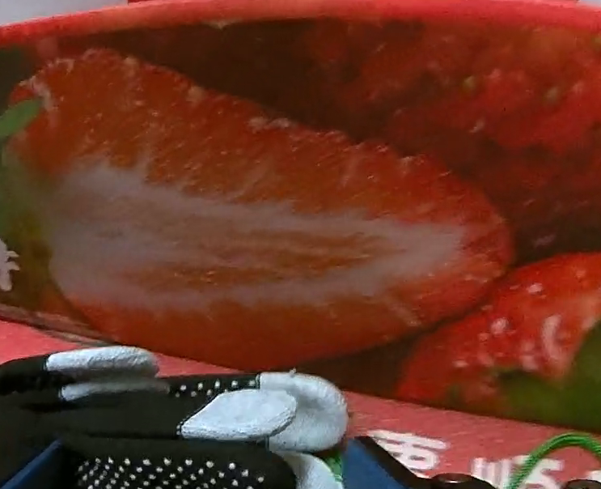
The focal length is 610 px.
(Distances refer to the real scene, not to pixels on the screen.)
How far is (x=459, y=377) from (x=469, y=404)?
13 mm

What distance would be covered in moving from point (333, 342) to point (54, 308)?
0.110 meters

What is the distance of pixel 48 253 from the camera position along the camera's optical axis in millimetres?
197

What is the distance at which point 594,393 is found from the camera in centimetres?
15.8

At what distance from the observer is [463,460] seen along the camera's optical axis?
0.168m

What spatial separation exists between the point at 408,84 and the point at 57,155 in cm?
10.3

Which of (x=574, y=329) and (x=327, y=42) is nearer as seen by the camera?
(x=327, y=42)

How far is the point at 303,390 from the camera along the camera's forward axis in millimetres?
152

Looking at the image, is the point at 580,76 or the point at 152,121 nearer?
the point at 580,76

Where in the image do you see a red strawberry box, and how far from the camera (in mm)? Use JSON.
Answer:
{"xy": [313, 193], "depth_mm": 148}

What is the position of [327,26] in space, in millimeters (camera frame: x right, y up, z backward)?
(7, 45, -120)

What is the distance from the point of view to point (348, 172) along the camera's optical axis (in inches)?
5.56

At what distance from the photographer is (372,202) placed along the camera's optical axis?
0.473 feet

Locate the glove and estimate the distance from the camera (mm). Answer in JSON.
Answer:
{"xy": [184, 460], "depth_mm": 126}

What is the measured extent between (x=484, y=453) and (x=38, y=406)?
130 millimetres

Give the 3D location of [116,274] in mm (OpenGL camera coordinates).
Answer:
(-60, -9, -191)

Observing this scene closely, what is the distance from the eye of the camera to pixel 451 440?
0.570 feet

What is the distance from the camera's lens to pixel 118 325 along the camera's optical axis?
0.684 feet

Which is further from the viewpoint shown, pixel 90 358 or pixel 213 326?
pixel 213 326
